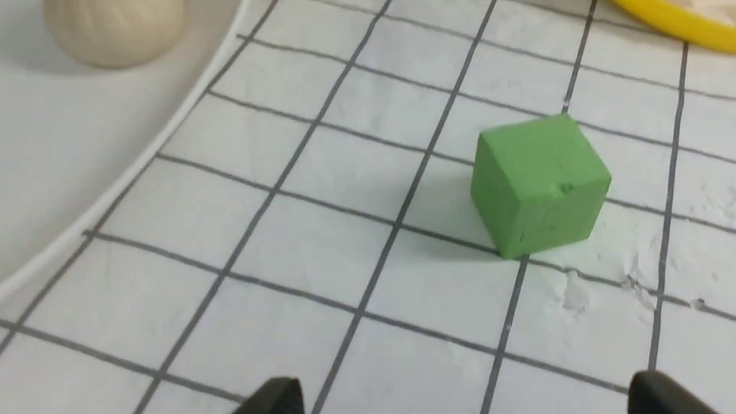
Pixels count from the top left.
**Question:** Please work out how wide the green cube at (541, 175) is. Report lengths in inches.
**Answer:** 2

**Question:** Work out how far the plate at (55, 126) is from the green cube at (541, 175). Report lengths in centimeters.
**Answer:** 18

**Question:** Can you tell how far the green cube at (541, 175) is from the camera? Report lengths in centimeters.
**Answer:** 23

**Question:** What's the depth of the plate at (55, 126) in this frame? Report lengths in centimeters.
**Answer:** 26

